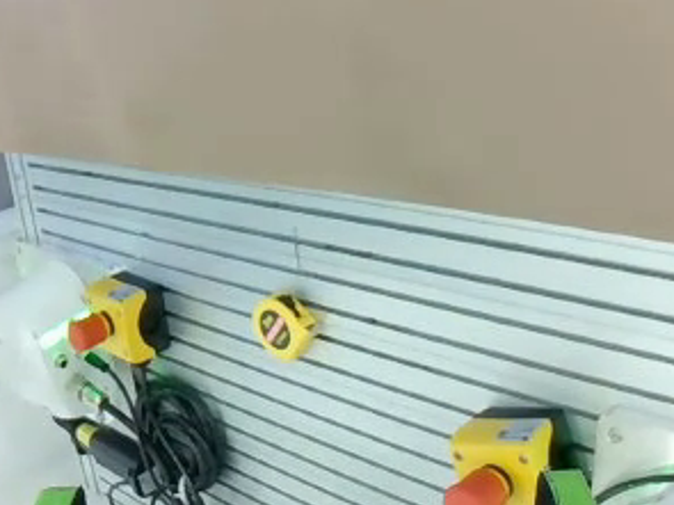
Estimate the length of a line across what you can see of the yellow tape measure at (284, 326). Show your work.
Real span ≈ 5.9 cm
Edges: (261, 303), (306, 348)
Span in pixels = √((306 - 261)² + (348 - 303)²) = 64 px
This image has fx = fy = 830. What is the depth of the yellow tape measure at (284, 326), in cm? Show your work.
Depth = focal length · real span / span in pixels = 830 · 5.9 / 64 = 76.5 cm
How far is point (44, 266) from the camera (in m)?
1.02
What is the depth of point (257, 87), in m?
0.50
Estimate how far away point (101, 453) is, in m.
1.08
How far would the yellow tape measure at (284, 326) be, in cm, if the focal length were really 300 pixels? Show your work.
Depth = focal length · real span / span in pixels = 300 · 5.9 / 64 = 27.7 cm
